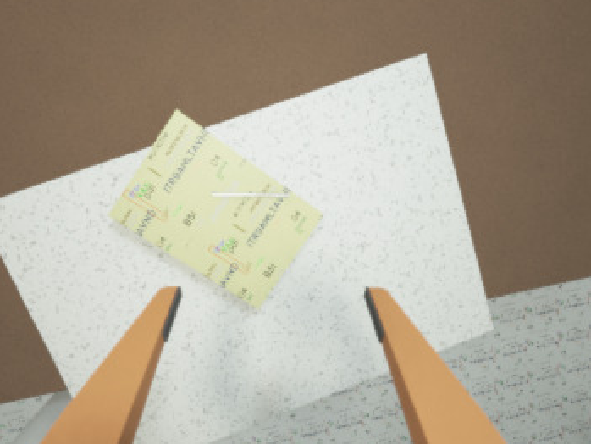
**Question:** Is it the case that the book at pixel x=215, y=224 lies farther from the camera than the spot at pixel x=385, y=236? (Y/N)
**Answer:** N

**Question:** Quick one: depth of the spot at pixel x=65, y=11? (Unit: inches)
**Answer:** 12.5 in

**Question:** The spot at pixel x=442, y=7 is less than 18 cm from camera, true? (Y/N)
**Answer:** N

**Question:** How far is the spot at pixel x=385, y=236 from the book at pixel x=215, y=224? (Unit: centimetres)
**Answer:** 21.0 cm

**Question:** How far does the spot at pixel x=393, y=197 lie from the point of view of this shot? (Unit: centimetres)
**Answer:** 40.6 cm

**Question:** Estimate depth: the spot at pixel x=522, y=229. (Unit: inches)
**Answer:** 17.5 in

